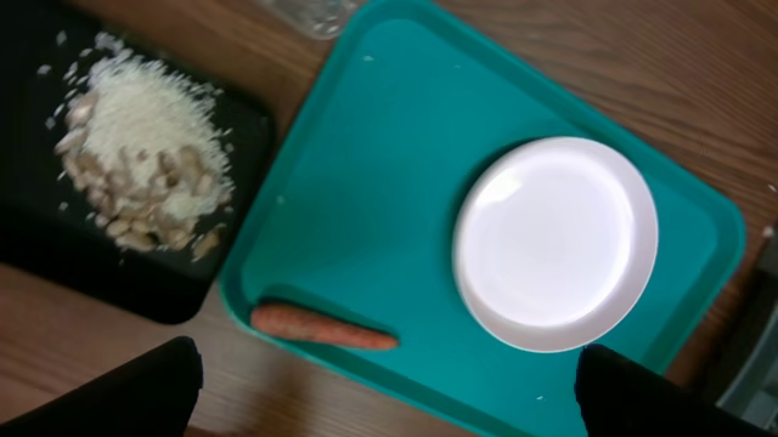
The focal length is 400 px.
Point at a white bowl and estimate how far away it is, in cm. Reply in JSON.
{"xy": [557, 234], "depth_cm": 35.0}
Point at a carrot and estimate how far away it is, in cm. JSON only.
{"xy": [285, 321], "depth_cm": 31.4}
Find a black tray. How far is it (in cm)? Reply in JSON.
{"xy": [55, 244], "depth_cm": 31.1}
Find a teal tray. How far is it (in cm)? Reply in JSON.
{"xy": [426, 98], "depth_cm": 32.0}
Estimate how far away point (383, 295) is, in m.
0.349
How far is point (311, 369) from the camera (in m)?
0.357
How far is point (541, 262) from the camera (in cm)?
35.3
